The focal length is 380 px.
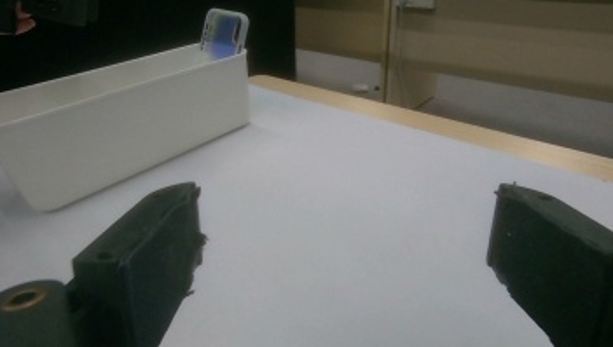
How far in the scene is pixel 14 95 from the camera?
14.39 inches

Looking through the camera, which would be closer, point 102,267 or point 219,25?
point 102,267

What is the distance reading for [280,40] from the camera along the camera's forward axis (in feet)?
4.817

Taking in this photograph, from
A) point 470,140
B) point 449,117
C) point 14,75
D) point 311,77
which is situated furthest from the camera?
point 311,77

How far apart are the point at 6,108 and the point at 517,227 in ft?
1.443

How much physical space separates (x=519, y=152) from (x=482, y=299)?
24.3 cm

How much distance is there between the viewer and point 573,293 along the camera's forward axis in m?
0.072

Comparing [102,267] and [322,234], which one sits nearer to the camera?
[102,267]

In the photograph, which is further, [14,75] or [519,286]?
[14,75]

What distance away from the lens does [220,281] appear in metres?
0.275

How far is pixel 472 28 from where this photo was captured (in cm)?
153.5

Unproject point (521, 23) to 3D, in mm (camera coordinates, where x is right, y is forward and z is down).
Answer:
(810, 1418, -566)

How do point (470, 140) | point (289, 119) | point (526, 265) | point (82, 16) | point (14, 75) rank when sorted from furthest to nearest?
point (14, 75)
point (289, 119)
point (470, 140)
point (82, 16)
point (526, 265)

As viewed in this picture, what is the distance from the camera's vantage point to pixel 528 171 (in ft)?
1.205

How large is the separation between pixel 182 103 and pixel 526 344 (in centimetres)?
37.2

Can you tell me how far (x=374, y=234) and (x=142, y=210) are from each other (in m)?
0.249

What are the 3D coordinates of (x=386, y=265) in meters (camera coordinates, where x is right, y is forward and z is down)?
(0.059, 0.278, 0.068)

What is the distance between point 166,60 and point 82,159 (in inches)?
7.21

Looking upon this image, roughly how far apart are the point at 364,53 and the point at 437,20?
374mm

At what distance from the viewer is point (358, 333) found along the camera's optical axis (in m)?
0.231

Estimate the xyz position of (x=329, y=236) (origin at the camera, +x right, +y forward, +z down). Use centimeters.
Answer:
(1.9, 30.9, 5.1)

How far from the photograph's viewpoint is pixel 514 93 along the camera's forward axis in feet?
7.201

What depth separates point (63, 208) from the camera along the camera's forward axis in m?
0.363
